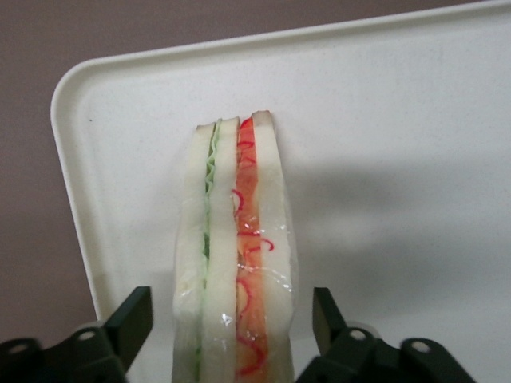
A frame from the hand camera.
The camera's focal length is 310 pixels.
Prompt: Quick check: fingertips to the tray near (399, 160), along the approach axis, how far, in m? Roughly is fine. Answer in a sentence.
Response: The along-axis distance from the fingertips to the tray near (399, 160) works out to 0.04 metres.

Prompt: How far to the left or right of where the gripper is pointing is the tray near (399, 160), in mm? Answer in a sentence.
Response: Relative to the jaws, the side-to-side position of the tray near (399, 160) is 100 millimetres to the right.

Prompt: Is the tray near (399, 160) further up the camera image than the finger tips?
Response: Yes.

